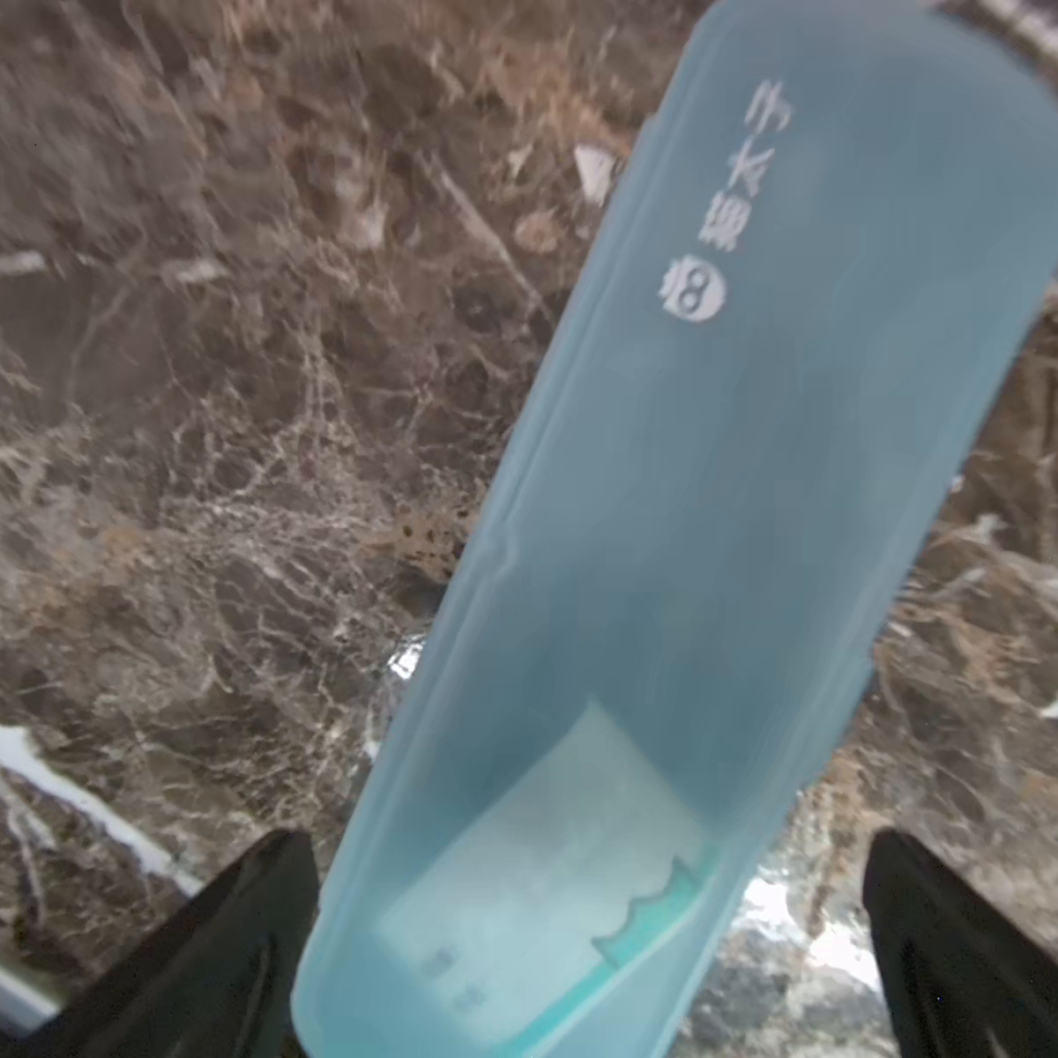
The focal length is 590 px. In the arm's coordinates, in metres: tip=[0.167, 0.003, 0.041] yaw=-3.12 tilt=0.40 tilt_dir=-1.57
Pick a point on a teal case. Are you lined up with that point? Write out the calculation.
Teal case: at (838, 229)
Spot straight below the gripper: (586, 804)
Gap right in the picture ≈ 0.044 m
Gap up in the picture ≈ 0.097 m
Picture right, in the arm's axes = (cos(yaw), sin(yaw)) = (cos(-3.12), sin(-3.12)) = (-1.000, -0.022)
Picture up, in the arm's axes = (-sin(yaw), cos(yaw)) = (0.022, -1.000)
Move = gap right × picture right + gap up × picture up = 0.044 × (-1.000, -0.022) + 0.097 × (0.022, -1.000) = (-0.042, -0.098) m
New position = tip + move = (0.167, 0.003) + (-0.042, -0.098) = (0.125, -0.095) m
Length of the move = √((-0.042)² + (-0.098)²) = 0.107 m
Lined up (within 0.02 m)? 0.107 ≥ 0.02, so no
